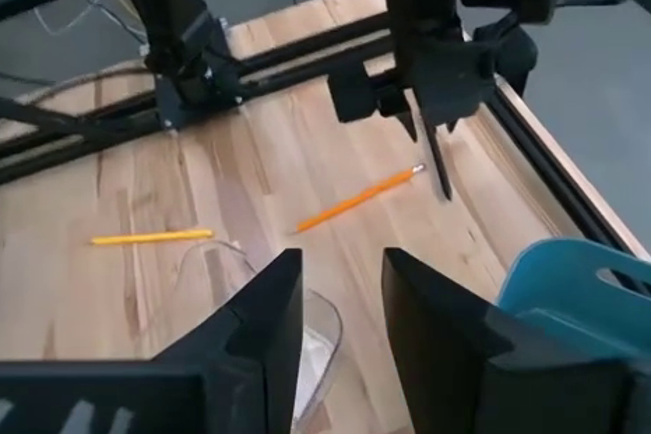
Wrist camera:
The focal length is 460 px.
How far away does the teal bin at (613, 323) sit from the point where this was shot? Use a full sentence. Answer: The camera is separated from the teal bin by 415 millimeters.
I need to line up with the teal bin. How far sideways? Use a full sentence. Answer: Seen from the wrist camera, the teal bin is offset from the fingertips by 274 millimeters to the right.
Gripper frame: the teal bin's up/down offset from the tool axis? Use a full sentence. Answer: Looking through the wrist camera, the vertical separation between the gripper's forward line and the teal bin is 206 millimeters down.
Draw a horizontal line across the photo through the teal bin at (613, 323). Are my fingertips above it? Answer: Yes.
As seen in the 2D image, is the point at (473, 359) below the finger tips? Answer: Yes.
